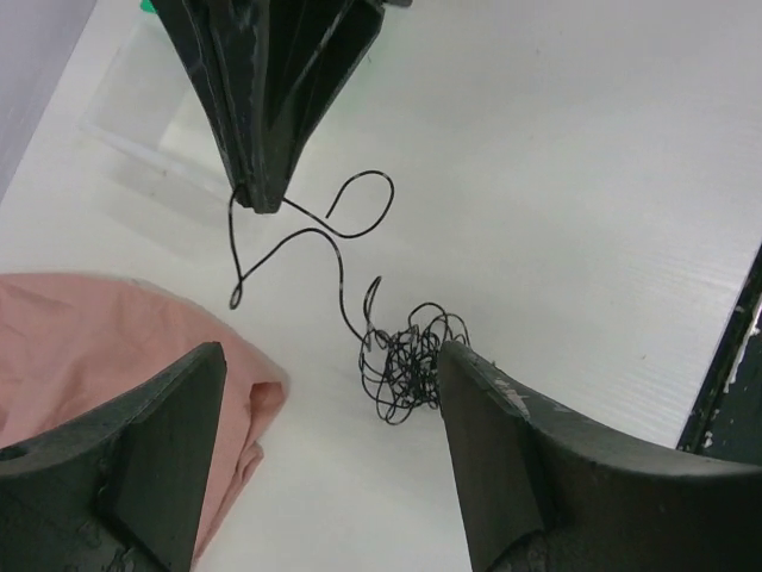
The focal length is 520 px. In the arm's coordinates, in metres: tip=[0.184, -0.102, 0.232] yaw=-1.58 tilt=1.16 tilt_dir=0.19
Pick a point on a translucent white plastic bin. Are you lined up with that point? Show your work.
Translucent white plastic bin: pixel (144, 116)
Spot straight below the gripper: (473, 385)
Gap right in the image ~ -0.284 m
Gap up in the image ~ 0.258 m
Image right, in the arm's axes = (cos(yaw), sin(yaw)) = (cos(-1.58), sin(-1.58)) = (-0.009, -1.000)
Image up, in the arm's axes = (-sin(yaw), cos(yaw)) = (1.000, -0.009)
Move = gap right * image right + gap up * image up = -0.284 * (-0.009, -1.000) + 0.258 * (1.000, -0.009) = (0.261, 0.282) m
Goal = tip + move = (0.184, -0.102) + (0.261, 0.282) = (0.445, 0.180) m
Length of the move = sqrt(0.261**2 + 0.282**2) = 0.384 m
Lined up (within 0.02 m)? 0.384 >= 0.02, so no
